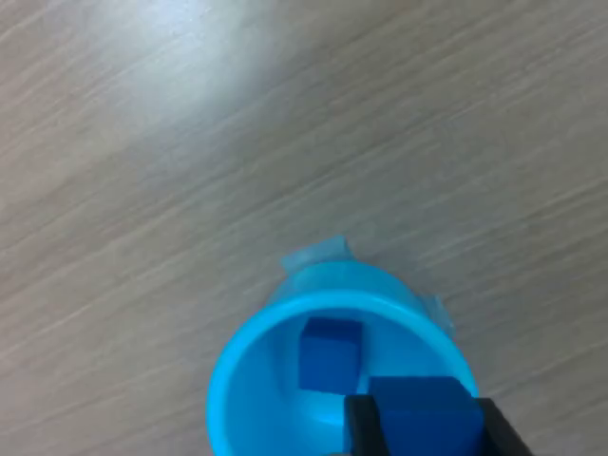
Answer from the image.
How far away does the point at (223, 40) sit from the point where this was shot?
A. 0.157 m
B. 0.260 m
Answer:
B
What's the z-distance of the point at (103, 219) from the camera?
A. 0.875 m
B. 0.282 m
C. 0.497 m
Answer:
B
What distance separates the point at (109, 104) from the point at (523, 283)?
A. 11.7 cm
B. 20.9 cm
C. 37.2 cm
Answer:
B
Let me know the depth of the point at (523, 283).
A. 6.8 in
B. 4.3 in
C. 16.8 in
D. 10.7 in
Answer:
D
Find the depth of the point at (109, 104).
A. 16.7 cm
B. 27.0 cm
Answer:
B
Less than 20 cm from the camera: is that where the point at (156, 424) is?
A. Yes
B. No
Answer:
B
